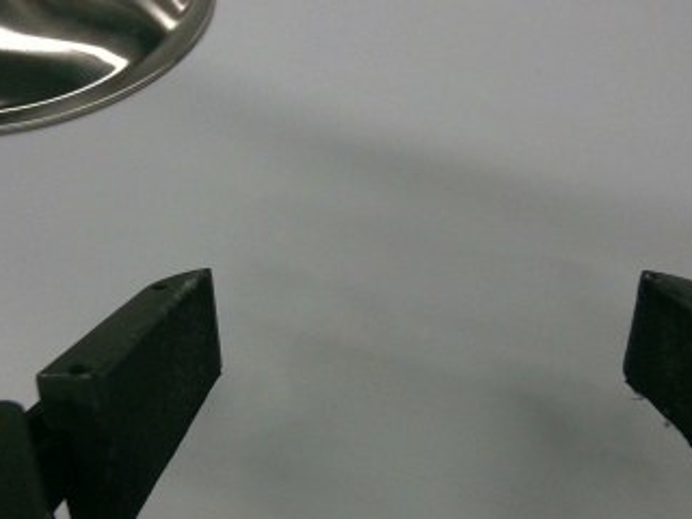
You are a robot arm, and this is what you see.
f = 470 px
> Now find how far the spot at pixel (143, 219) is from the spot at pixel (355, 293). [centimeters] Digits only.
6.6
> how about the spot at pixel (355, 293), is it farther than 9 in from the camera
No.
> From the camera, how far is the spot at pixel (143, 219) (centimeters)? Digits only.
14.0
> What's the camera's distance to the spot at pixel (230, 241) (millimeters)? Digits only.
136
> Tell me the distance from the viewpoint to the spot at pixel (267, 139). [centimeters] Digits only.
15.7
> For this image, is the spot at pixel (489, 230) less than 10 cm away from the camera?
No.
